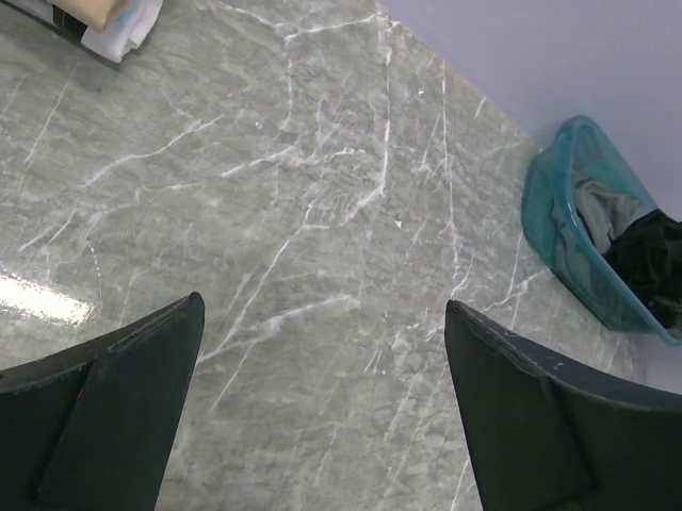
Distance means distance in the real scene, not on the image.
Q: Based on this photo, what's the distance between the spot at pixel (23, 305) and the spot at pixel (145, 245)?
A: 8.0 cm.
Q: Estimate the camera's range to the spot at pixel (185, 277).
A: 31.0 cm.
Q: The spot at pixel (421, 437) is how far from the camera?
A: 40.0 cm.
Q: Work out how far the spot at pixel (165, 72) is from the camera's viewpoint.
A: 34.0 cm.
